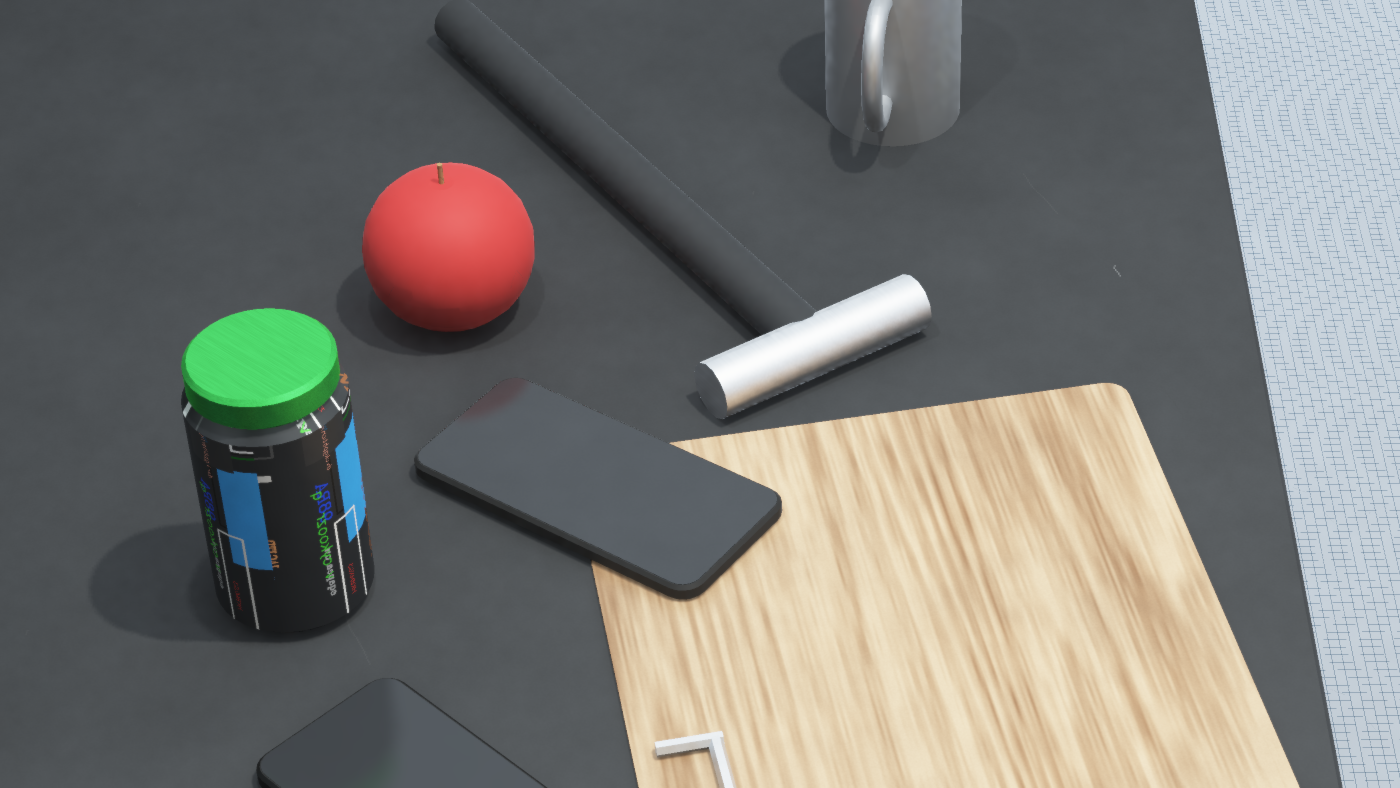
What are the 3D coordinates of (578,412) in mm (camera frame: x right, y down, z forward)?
(-53, 8, 1386)

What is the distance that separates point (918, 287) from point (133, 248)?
0.380 m

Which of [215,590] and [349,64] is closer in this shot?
[215,590]

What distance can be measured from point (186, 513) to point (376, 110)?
0.308 metres

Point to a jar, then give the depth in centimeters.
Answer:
(277,470), 123.7 centimeters

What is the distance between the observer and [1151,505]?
4.387 feet

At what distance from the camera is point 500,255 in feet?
4.627

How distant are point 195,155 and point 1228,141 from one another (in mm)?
1649

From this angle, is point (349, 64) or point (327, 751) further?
point (349, 64)

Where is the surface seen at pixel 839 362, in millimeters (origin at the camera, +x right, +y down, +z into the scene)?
(62, -14, 1407)

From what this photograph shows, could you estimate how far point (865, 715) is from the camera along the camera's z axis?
1248 mm

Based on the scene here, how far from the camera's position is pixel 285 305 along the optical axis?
57.87 inches

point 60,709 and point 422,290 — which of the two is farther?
point 422,290

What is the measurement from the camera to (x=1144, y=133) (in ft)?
5.087

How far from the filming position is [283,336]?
124.8 cm

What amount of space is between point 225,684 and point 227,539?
0.198ft

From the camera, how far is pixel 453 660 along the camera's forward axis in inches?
50.54

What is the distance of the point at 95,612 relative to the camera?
1.314 m

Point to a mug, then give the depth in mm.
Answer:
(893,68), 1521 mm
